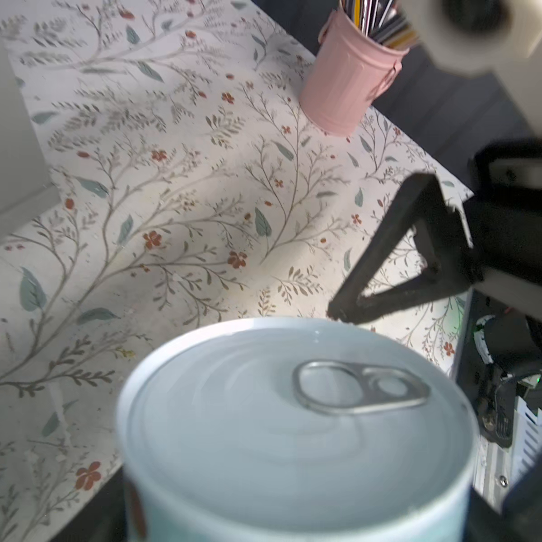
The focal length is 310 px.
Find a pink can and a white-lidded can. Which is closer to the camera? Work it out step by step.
Pink can: pixel (356, 68), depth ≈ 34.9 cm
White-lidded can: pixel (356, 471), depth ≈ 6.2 cm
Depths: 6.2 < 34.9
Closer to the camera: white-lidded can
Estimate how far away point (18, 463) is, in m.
0.18
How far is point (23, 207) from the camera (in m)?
0.22
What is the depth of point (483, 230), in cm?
14.9
